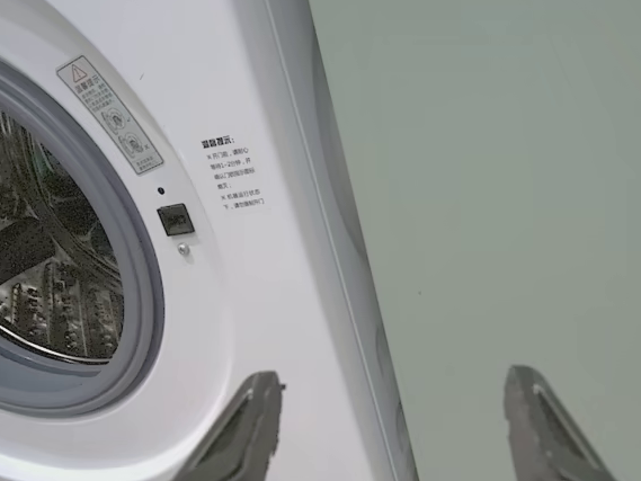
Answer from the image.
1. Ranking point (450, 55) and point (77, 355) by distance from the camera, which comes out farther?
point (77, 355)
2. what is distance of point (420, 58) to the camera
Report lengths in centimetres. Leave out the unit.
32.5
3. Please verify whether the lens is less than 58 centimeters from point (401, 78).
yes
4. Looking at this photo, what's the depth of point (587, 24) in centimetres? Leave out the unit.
29.6
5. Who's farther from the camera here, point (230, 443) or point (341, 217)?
point (341, 217)
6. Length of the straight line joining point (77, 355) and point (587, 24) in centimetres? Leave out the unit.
54.9
